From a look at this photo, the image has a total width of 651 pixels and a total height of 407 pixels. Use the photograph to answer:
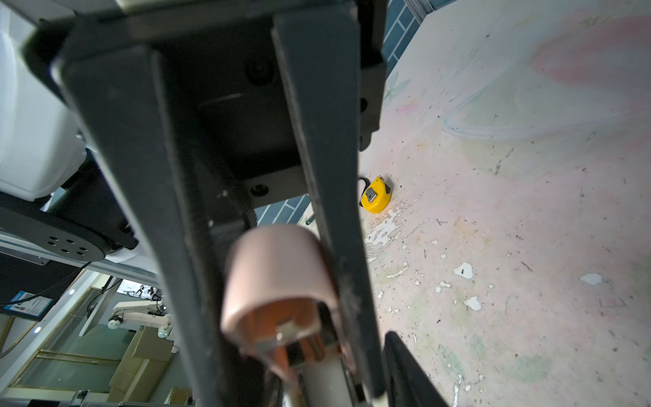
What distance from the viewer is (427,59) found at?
52.6 centimetres

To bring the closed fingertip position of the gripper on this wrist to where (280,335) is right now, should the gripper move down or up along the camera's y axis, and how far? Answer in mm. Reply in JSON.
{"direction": "up", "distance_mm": 23}

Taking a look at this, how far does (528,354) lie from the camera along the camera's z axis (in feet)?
0.658

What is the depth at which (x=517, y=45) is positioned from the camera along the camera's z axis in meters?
0.347

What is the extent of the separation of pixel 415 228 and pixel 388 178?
13.4 centimetres

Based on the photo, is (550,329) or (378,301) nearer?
(550,329)

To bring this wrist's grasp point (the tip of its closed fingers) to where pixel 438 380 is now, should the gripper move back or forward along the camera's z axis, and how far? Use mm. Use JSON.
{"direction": "forward", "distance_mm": 151}

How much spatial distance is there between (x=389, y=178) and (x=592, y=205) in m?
0.279

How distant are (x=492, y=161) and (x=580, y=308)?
0.577ft

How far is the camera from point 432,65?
498 mm

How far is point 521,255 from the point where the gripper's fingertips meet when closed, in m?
0.241

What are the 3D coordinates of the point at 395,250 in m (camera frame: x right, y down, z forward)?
(0.103, 0.056, 0.365)

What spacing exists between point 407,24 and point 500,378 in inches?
31.09

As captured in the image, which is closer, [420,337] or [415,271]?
[420,337]

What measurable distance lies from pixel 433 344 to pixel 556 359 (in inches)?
4.21

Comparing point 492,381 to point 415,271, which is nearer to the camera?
point 492,381

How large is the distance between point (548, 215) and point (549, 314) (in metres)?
0.090

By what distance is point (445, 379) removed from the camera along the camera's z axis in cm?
24.2

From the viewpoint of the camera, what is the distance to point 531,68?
12.29 inches

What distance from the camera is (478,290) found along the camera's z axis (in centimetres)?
25.1

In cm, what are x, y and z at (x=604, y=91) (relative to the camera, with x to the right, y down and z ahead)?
(28.3, -11.9, 23.8)

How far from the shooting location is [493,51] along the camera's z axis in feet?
1.241

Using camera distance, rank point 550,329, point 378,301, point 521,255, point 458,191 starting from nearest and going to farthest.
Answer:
point 550,329 < point 521,255 < point 458,191 < point 378,301

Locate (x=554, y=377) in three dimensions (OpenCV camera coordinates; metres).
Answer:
(0.180, 0.124, 0.183)

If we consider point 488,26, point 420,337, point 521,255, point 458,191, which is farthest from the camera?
point 488,26

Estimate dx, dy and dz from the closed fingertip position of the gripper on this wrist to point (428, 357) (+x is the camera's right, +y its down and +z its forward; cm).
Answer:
(11.3, 10.5, 16.8)

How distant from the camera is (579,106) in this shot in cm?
24.9
